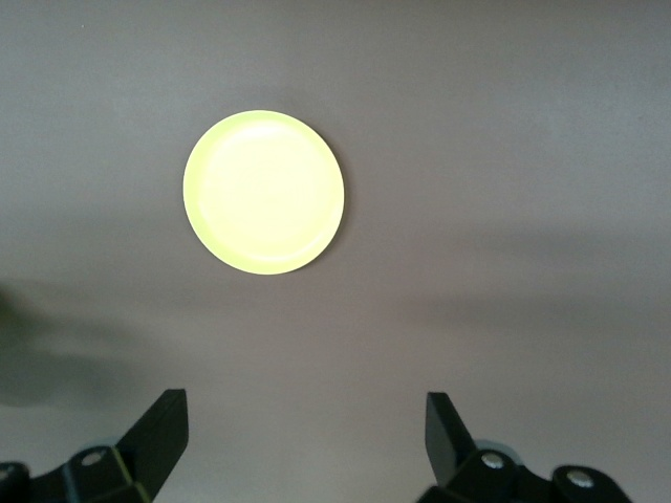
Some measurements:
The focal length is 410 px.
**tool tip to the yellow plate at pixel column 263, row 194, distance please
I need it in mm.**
Estimated at 342 millimetres.

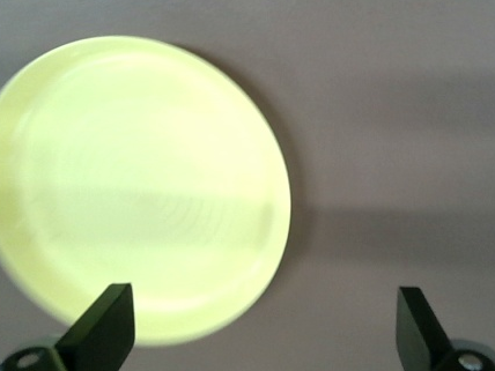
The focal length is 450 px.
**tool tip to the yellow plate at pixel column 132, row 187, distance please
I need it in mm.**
Estimated at 139 millimetres.

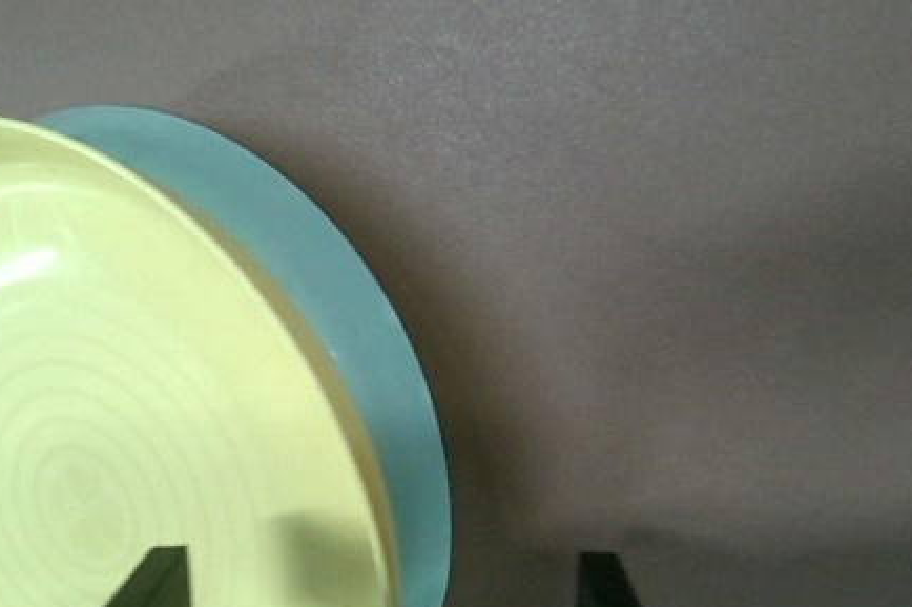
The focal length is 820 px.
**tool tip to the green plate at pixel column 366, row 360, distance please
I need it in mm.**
Estimated at 46 millimetres.

